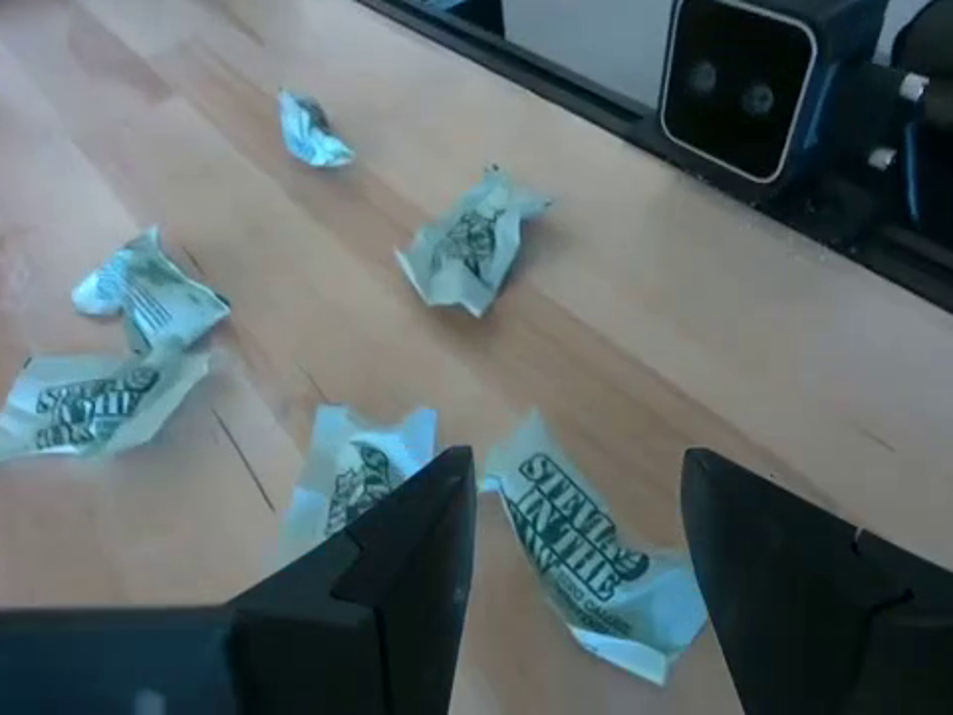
forward reach from the fingertips to the pale packet located at (368, 455): 2.6 cm
required TCP move to reach the green-and-white packet located at (173, 308): 10.4 cm left, 1.1 cm up and 6.9 cm forward
sideways alignment to the pale packet located at (368, 455): 4.3 cm left
